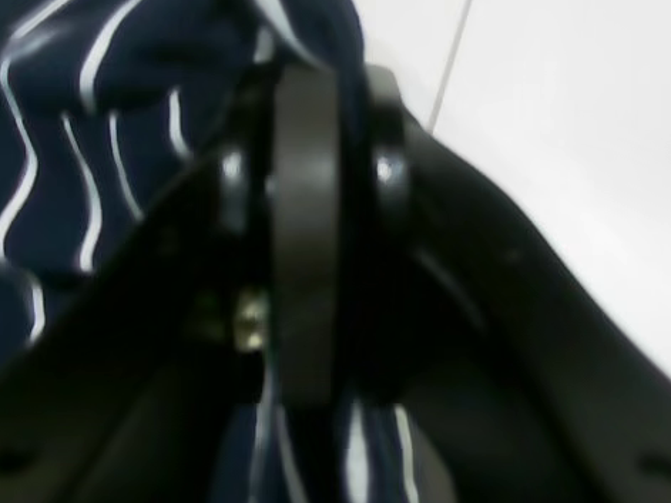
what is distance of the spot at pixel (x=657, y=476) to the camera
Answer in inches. 2.3 in from the camera.
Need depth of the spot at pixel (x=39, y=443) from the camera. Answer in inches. Close to 2.4 in.
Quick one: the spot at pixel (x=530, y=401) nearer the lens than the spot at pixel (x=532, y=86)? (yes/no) Yes.
